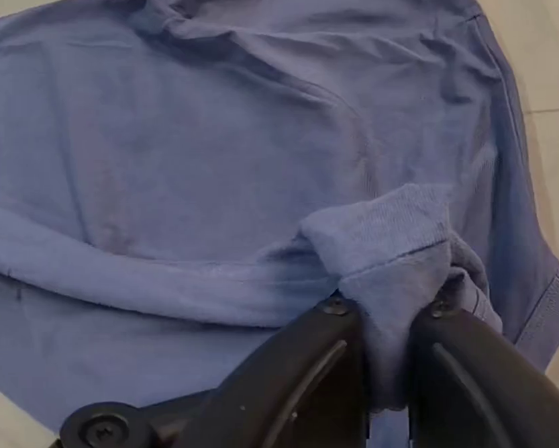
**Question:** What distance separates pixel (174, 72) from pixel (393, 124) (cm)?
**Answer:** That's roughly 13.9 centimetres.

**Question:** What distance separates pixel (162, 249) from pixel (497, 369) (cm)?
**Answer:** That's roughly 16.5 centimetres.

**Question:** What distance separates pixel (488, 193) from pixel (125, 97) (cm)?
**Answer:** That's roughly 22.2 centimetres.

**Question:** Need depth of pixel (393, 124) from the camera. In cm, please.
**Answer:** Roughly 17.7 centimetres.

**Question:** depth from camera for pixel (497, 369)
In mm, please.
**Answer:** 66 millimetres, roughly.

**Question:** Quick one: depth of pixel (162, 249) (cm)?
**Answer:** The depth is 19.6 centimetres.

